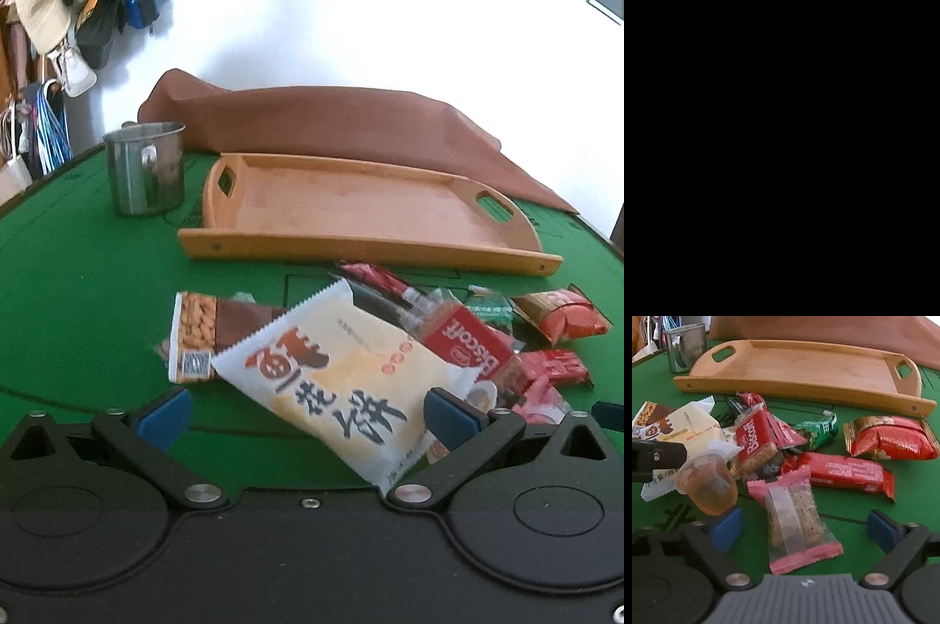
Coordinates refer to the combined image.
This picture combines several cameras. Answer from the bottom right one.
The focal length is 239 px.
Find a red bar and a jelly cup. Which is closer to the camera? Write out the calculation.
Red bar: pixel (843, 471), depth ~ 18.3 cm
Jelly cup: pixel (709, 487), depth ~ 14.5 cm
Depths: 14.5 < 18.3
Answer: jelly cup
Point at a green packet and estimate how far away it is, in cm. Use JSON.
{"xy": [821, 429], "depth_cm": 21.8}
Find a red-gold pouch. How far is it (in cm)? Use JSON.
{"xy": [894, 439], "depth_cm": 19.7}
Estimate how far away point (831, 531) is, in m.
0.157
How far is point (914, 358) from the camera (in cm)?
49.3
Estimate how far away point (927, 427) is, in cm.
21.0
